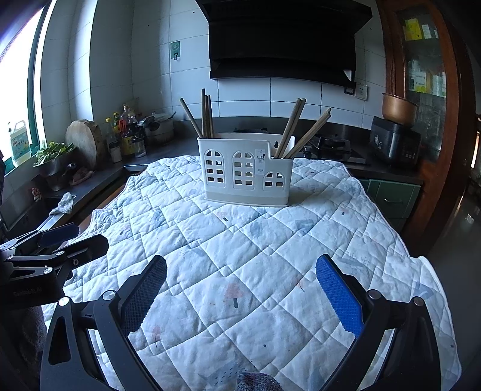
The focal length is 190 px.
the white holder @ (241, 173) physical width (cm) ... 18.6
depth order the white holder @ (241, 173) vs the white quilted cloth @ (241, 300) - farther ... white holder
